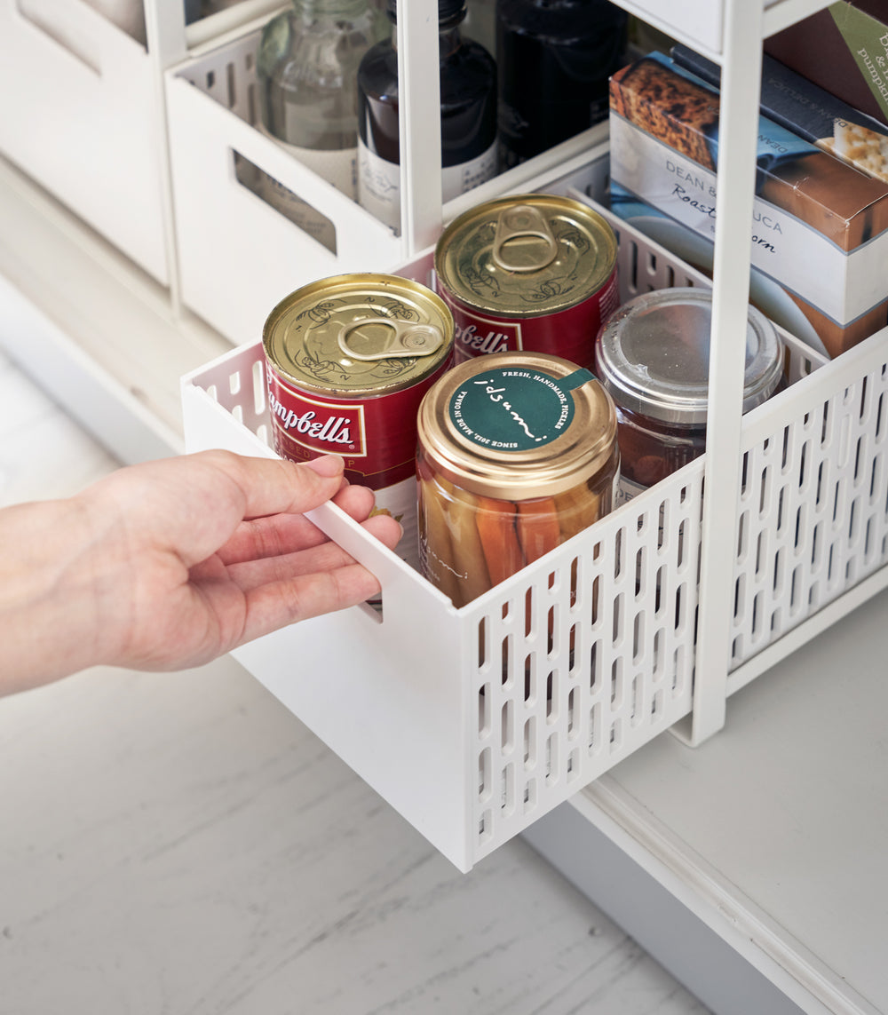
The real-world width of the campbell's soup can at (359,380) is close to 6.9 centimetres.
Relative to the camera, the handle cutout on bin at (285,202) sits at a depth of 99.3 centimetres.
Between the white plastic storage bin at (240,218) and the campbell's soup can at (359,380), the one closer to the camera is the campbell's soup can.
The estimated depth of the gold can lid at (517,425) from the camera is 74.6 centimetres.
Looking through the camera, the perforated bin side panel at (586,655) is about 78.0 centimetres away.
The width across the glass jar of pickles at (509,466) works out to 7.4 centimetres.
